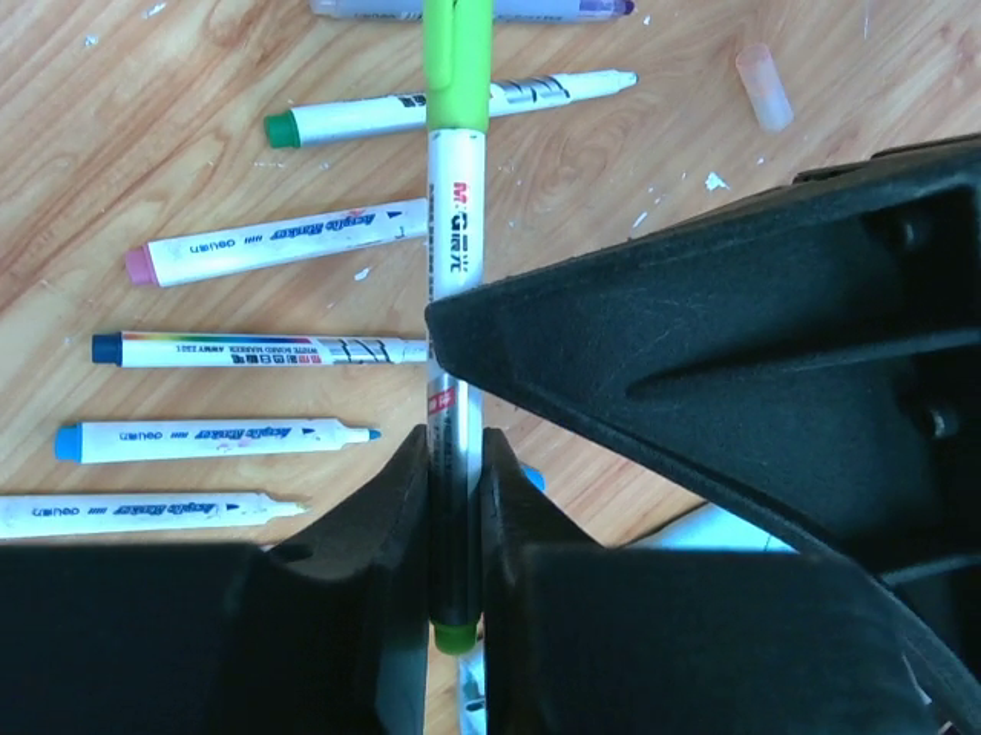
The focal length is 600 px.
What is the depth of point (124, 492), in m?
0.212
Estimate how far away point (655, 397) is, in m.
0.101
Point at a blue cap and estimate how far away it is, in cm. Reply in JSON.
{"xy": [69, 435], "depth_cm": 18.4}
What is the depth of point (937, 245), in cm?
8.1
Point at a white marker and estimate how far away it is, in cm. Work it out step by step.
Pixel: (100, 443)
Endpoints: (54, 444), (379, 434)
Apparent size = sqrt((379 - 54)^2 + (444 - 434)^2) = 325 px
True size: about 11.0 cm
Depth = focal length * true size / apparent size = 600 * 11.0 / 325 = 20.3 cm
